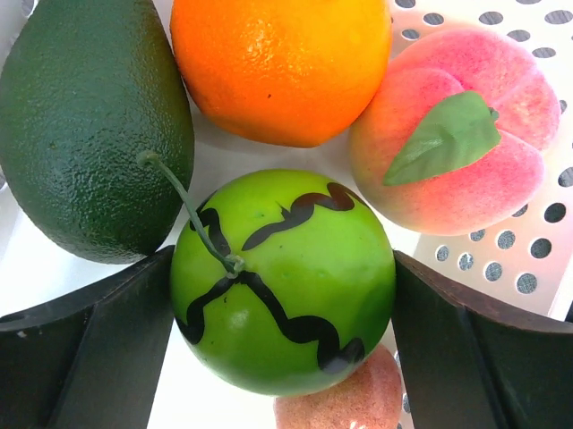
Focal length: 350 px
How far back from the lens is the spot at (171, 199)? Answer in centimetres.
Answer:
Somewhere near 11.8 cm.
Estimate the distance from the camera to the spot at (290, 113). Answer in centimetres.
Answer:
It's 11.0 cm away.
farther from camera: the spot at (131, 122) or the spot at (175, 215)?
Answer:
The spot at (175, 215) lies farther out.
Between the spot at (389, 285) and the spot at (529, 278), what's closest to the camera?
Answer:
The spot at (389, 285).
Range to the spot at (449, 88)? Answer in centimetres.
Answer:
11.7 cm.
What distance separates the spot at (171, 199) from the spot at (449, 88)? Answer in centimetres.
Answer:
It comes to 10.0 cm.
